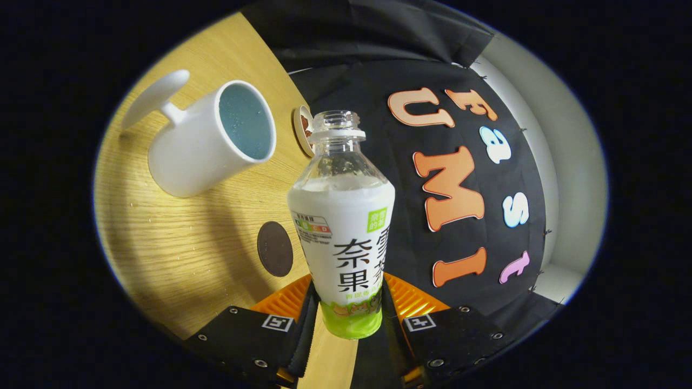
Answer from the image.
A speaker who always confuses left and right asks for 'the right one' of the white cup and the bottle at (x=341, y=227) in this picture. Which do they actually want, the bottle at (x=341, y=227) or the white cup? the white cup
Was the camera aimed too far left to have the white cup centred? no
